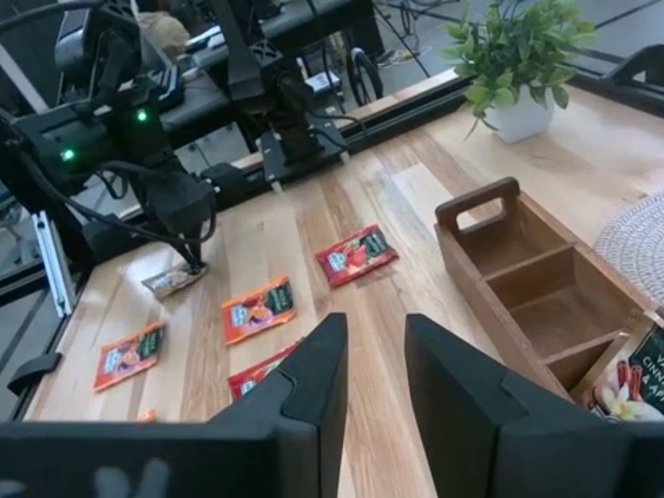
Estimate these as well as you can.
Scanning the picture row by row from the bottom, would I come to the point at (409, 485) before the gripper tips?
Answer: yes
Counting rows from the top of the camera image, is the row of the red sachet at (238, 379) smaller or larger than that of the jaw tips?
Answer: larger
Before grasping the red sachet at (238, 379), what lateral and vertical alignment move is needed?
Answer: left 3.6 inches and down 7.1 inches
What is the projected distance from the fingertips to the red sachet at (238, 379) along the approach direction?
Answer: about 8.8 inches
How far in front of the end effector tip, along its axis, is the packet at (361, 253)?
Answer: about 13.0 inches
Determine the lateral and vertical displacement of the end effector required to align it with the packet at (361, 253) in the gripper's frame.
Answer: right 0.7 inches and down 4.2 inches
